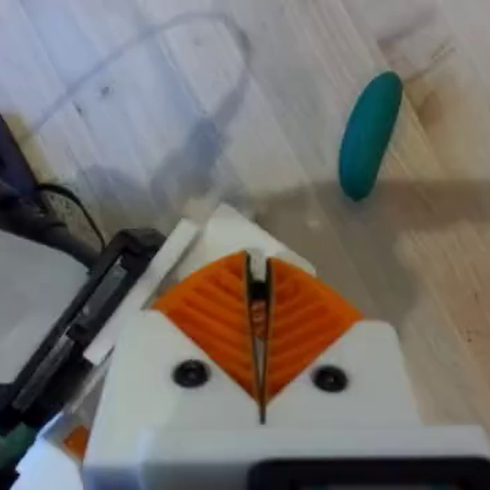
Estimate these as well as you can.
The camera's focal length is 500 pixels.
### How wide is the teal vegetable seen at 369,134 where the fingers would close on it? Roughly is fine. Tell me briefly.
Somewhere near 3 cm.

### Let me know the length of the teal vegetable seen at 369,134. Roughly is fine. Tell me briefly.
About 9 cm, I think.

